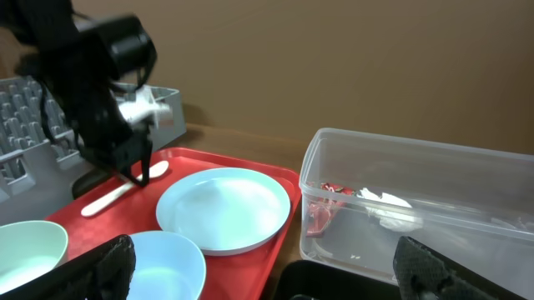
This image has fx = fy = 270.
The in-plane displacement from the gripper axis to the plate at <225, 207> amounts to 59 mm left and 172 mm down.
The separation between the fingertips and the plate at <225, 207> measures 314 mm.
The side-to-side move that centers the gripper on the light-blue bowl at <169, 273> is 101 mm left.
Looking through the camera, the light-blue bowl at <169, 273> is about 284 mm away.
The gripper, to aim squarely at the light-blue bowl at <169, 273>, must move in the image down.
